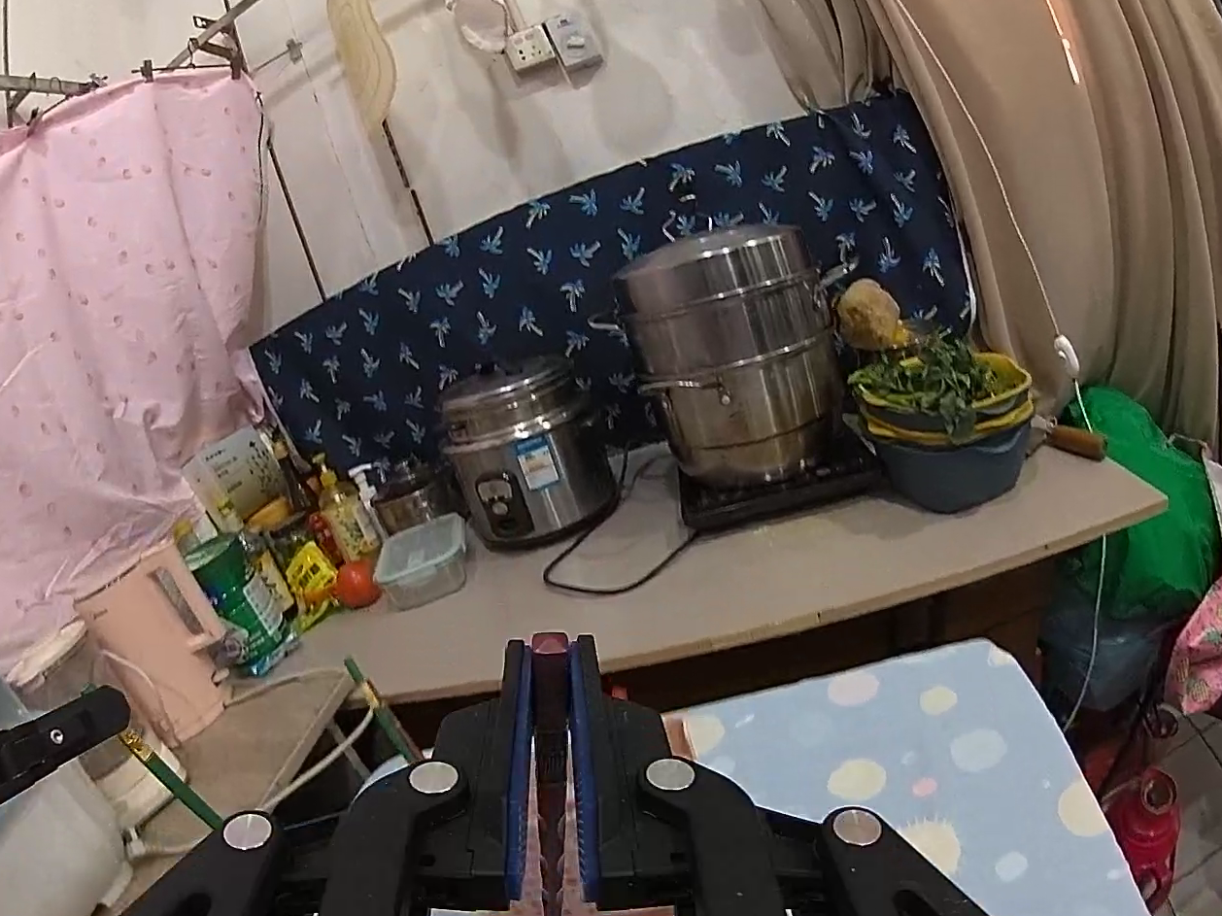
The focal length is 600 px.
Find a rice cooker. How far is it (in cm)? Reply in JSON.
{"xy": [525, 443], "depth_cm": 87.2}
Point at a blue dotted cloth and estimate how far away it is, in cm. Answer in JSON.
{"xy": [945, 741], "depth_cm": 38.3}
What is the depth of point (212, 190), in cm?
98.9
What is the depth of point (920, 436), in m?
0.579
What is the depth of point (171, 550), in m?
0.669
